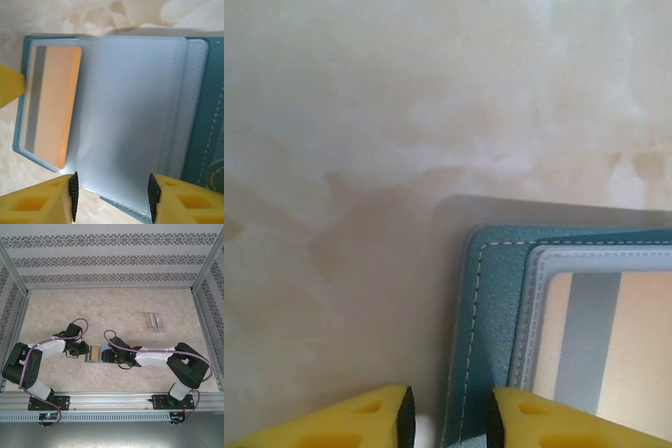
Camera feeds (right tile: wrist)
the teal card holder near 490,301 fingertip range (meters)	0.026
